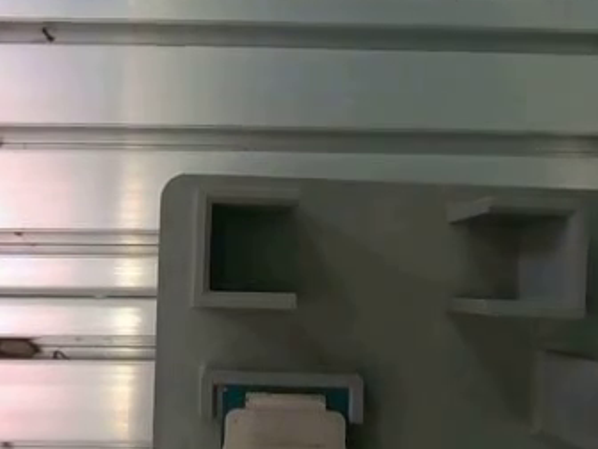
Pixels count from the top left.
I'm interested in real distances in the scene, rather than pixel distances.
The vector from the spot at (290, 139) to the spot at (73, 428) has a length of 13.7 centimetres.
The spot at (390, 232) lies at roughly 26.7 centimetres from the camera.
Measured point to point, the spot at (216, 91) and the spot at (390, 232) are 8.4 centimetres apart.
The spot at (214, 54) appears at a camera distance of 27.0 centimetres.
